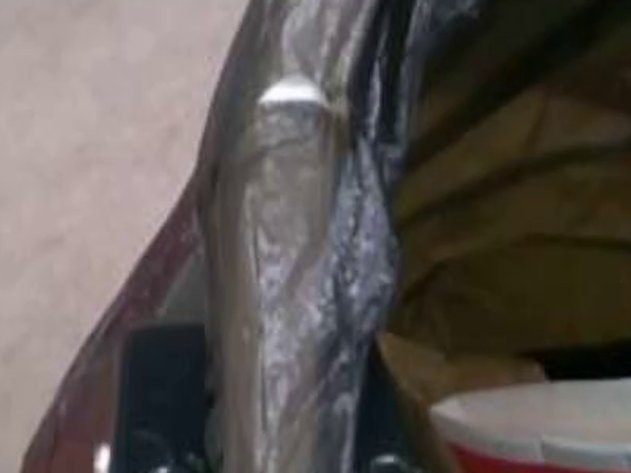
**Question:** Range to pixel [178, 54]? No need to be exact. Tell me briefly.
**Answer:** About 990 mm.

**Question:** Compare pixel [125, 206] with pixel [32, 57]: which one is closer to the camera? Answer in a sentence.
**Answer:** It looks like pixel [125, 206] is nearer.

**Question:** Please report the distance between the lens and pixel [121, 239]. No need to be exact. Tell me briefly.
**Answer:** Roughly 780 mm from the viewpoint.

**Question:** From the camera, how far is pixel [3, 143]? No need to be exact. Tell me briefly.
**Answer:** Estimated at 879 mm.

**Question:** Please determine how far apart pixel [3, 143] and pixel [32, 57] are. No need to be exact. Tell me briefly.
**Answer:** About 144 mm apart.

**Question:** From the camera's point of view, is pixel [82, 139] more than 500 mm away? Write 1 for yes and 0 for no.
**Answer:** 1

